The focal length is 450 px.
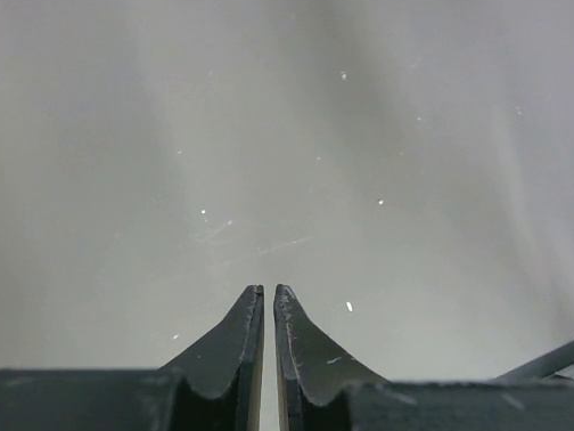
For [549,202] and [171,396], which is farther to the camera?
[549,202]

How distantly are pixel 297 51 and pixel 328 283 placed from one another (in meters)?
0.182

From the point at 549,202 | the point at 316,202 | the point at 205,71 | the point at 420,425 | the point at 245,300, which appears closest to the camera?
the point at 420,425

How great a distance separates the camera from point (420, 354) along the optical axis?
1.290ft

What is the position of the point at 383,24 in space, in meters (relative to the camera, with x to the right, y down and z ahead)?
(0.078, -0.155, 0.373)

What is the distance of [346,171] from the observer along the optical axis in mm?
363

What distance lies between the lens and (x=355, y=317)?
1.209 feet

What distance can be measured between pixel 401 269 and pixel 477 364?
12.8 cm

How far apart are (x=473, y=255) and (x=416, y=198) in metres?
0.082

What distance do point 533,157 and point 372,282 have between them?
205mm

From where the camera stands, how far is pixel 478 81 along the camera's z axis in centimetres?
40.9

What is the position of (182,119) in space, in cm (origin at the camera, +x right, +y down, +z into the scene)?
(-7.4, -6.8, 31.6)

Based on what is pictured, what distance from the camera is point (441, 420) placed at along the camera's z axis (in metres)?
0.031

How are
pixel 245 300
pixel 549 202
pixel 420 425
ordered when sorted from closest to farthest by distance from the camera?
pixel 420 425, pixel 245 300, pixel 549 202

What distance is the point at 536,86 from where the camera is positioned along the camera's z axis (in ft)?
1.421

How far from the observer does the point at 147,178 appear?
30.8cm

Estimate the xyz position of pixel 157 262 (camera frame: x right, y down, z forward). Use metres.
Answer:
(-0.092, 0.034, 0.311)

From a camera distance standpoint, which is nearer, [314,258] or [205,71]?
[205,71]

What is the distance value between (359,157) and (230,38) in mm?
135

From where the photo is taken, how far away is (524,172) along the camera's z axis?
0.430 metres

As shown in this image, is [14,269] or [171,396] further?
[14,269]

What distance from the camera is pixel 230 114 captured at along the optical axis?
0.328 meters
